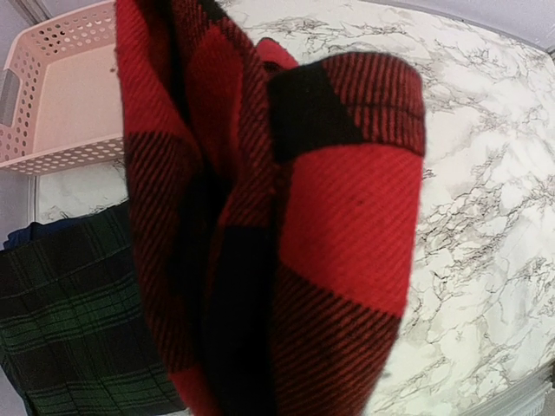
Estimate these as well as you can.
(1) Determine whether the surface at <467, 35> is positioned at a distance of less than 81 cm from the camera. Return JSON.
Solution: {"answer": true}
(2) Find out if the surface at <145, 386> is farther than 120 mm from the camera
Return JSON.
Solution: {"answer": true}
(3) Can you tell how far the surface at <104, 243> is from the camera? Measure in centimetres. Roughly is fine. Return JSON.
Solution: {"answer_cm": 23}
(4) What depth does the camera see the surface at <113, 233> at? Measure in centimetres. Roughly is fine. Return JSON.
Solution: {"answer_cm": 23}
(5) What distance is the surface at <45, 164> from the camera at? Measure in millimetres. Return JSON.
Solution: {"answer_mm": 267}
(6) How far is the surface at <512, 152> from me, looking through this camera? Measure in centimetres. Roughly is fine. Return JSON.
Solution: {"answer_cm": 40}
